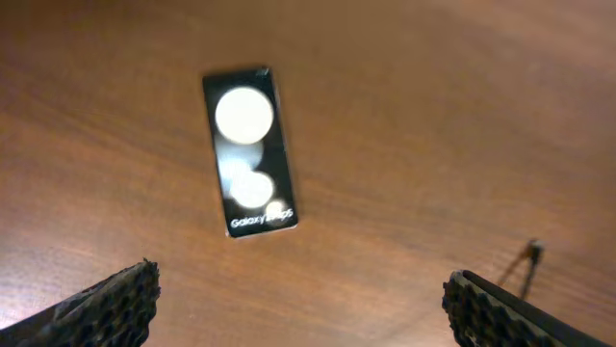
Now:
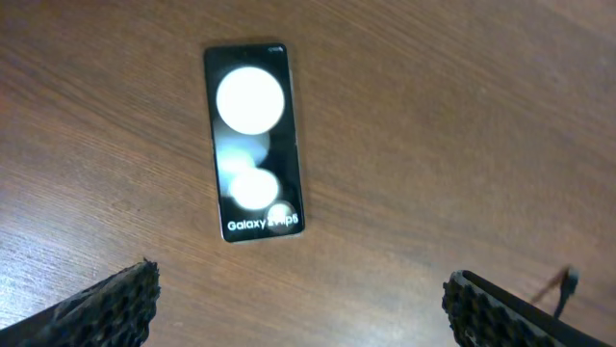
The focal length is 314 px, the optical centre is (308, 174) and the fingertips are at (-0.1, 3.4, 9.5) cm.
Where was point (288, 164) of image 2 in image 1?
[280, 167]
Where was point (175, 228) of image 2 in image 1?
[185, 229]
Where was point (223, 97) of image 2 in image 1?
[221, 115]
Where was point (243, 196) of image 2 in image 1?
[243, 196]
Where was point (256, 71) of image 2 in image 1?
[247, 92]
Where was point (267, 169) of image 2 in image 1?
[262, 172]
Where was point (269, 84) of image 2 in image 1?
[259, 102]
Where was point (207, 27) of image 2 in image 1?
[203, 58]
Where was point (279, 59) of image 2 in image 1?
[266, 81]
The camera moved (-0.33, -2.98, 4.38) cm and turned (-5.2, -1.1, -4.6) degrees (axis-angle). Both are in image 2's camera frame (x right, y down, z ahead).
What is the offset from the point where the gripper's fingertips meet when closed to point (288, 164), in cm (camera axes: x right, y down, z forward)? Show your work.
In image 1: (280, 167)
Lens distortion: small
With the camera's turn undone = (280, 167) rotated by (5.2, 1.1, 4.6) degrees = (288, 136)
Shift in y = 136 - 164 = -28 px
Pixels from centre = 136 - 174 = -38 px
Depth = (focal length * move down - pixels from centre * move ahead) / shift = (314 * (-2.98) - (-38) * 4.38) / (-28) = (-935.72 - (-166.44)) / (-28) = -769.28 / (-28) = 27.5 cm
Right of the camera = (x - centre x) * depth / focal length = (288 - 308) * 27.5 / 314 = -1.8 cm
Down from the camera = (y - centre y) * depth / focal length = (164 - 174) * 27.5 / 314 = -0.9 cm
From the fingertips = (right, down, depth) - fingertips = (-1.8, -0.9, 27.5) - (-0.1, 3.4, 9.5) = (-1.7, -4.3, 18.0) cm
Would closing now pinch that exact spot? no
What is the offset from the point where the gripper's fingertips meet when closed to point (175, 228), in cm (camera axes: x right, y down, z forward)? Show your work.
In image 1: (185, 229)
Lens distortion: small
With the camera's turn undone = (185, 229) rotated by (5.2, 1.1, 4.6) degrees = (190, 190)
Shift in y = 190 - 228 = -38 px
Pixels from centre = 190 - 174 = 16 px
Depth = (focal length * move down - pixels from centre * move ahead) / shift = (314 * (-2.98) - 16 * 4.38) / (-38) = (-935.72 - 70.08) / (-38) = -1005.8 / (-38) = 26.5 cm
Right of the camera = (x - centre x) * depth / focal length = (175 - 308) * 26.5 / 314 = -11.2 cm
Down from the camera = (y - centre y) * depth / focal length = (228 - 174) * 26.5 / 314 = 4.6 cm
From the fingertips = (right, down, depth) - fingertips = (-11.2, 4.6, 26.5) - (-0.1, 3.4, 9.5) = (-11.1, 1.2, 17.0) cm
Would closing now pinch that exact spot? no
